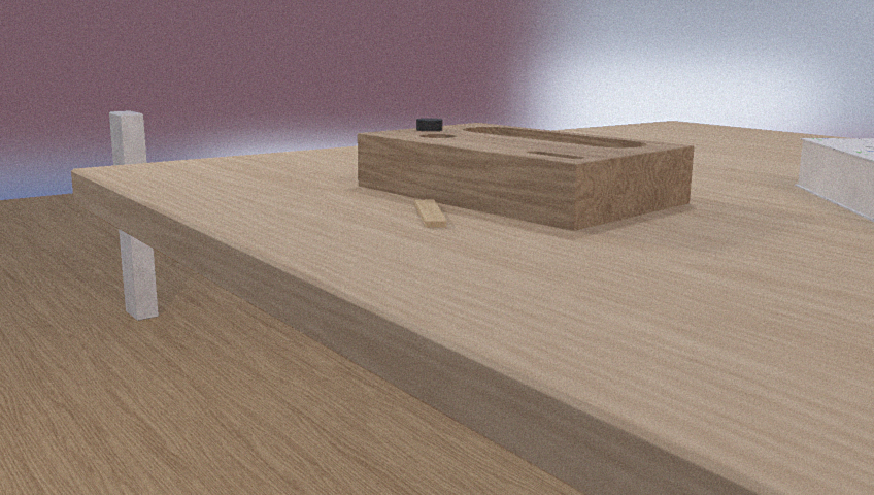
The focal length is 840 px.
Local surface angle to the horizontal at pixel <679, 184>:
90°
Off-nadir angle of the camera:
76°
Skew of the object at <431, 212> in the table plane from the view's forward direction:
7°
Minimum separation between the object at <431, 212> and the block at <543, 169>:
0.8 cm
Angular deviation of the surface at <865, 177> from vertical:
0°
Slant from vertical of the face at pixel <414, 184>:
0°
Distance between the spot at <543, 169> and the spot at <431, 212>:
7.2 cm
